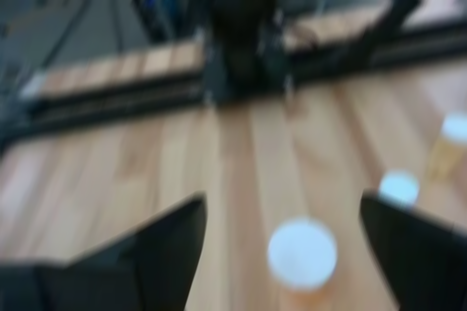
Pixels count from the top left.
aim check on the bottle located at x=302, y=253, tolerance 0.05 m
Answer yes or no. No.
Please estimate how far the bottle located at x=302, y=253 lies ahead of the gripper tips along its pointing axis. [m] About 0.054 m.
